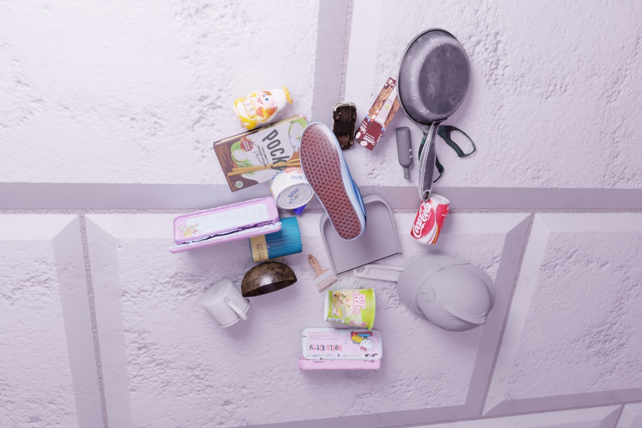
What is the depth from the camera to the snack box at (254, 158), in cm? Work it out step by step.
Edges: (215, 153), (307, 123)
Real size parallel to the image plane ≈ 19.3 cm
Size in pixels = √((307 - 215)² + (153 - 123)²) = 97 px
Focal length ≈ 550 px
Distance from the camera = focal length · real size / size in pixels = 550 · 19.3 / 97 = 109.4 cm
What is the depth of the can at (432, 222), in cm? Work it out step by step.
Edges: (439, 195), (420, 242)
Real size parallel to the image plane ≈ 11.5 cm
Size in pixels = √((439 - 420)² + (242 - 195)²) = 51 px
Distance from the camera = focal length · real size / size in pixels = 550 · 11.5 / 51 = 124.0 cm
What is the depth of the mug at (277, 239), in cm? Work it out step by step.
Edges: (249, 244), (300, 232)
Real size parallel to the image plane ≈ 11.1 cm
Size in pixels = √((300 - 249)² + (244 - 232)²) = 52 px
Distance from the camera = focal length · real size / size in pixels = 550 · 11.1 / 52 = 117.4 cm
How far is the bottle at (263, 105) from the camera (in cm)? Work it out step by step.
Edges: (237, 117), (290, 93)
Real size parallel to the image plane ≈ 10.9 cm
Size in pixels = √((290 - 237)² + (117 - 93)²) = 58 px
Distance from the camera = focal length · real size / size in pixels = 550 · 10.9 / 58 = 103.4 cm
